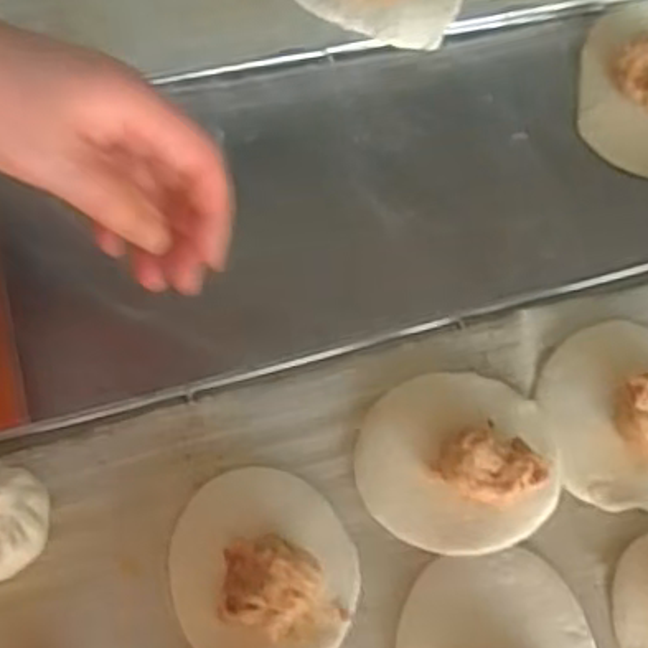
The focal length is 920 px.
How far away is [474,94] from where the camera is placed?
57.9cm

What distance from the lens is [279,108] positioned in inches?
23.12

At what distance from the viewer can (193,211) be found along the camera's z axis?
375 millimetres

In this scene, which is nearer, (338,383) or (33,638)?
(33,638)

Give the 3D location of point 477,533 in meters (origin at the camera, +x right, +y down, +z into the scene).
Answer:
(0.072, 0.100, 0.454)

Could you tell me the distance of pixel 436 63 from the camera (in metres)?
0.606

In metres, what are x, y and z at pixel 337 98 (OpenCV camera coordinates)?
(0.007, -0.143, 0.584)

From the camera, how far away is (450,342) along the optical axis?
489 millimetres

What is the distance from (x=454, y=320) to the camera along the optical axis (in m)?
0.495

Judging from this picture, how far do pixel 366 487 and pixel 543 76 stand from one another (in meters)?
0.290

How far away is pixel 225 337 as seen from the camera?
49.3 centimetres

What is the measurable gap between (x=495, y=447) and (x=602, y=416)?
0.071m

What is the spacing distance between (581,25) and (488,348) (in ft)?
0.802

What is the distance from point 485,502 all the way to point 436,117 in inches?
9.68

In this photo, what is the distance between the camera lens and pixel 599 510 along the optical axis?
471 millimetres

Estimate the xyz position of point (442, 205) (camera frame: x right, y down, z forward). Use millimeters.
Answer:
(68, -70, 548)

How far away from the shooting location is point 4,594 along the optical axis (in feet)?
1.397

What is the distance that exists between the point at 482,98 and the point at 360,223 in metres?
0.119

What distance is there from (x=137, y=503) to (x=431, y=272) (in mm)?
205
